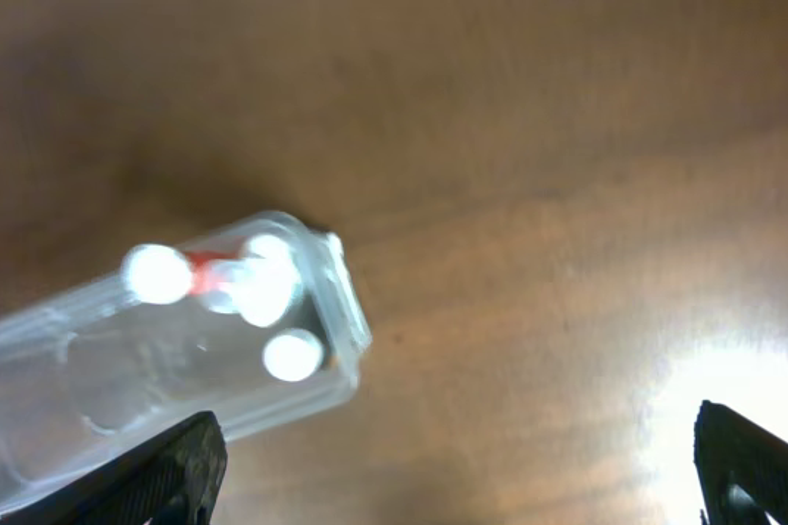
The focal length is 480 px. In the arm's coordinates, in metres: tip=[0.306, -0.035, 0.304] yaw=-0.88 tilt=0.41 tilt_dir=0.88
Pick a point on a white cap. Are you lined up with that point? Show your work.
White cap: at (294, 347)
Where the gripper would land: (472, 296)
Offset right in the image ≈ -0.107 m
Offset up in the image ≈ -0.023 m
Image right, in the arm's axes = (cos(yaw), sin(yaw)) = (cos(-0.88), sin(-0.88)) = (0.637, -0.771)
Image up, in the arm's axes = (-sin(yaw), cos(yaw)) = (0.771, 0.637)
Move = offset right * image right + offset up * image up = -0.107 * (0.637, -0.771) + (-0.023) * (0.771, 0.637) = (-0.086, 0.068) m
New position = tip + move = (0.306, -0.035) + (-0.086, 0.068) = (0.220, 0.033) m
Length of the move = sqrt((-0.086)^2 + 0.068^2) = 0.110 m
Lined up (within 0.02 m)? 0.110 >= 0.02, so no
